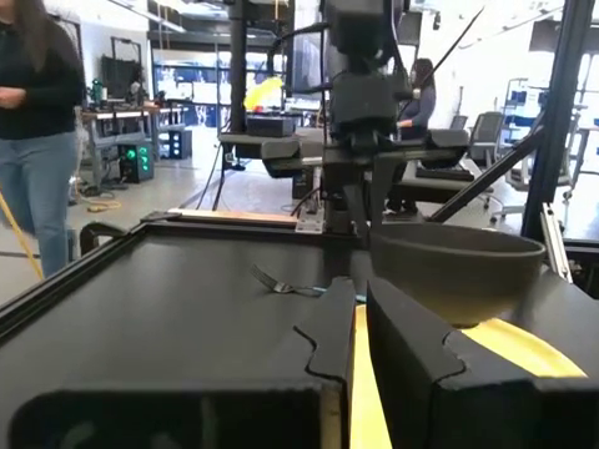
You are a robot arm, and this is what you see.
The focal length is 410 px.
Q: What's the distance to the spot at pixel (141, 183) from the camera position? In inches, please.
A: 168.7 in
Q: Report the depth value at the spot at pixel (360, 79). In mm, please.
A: 319 mm
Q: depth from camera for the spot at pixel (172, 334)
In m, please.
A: 0.451 m
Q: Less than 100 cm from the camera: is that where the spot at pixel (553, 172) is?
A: yes
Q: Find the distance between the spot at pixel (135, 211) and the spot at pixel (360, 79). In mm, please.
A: 3331 mm
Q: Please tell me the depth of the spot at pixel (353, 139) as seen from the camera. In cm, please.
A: 35.3 cm
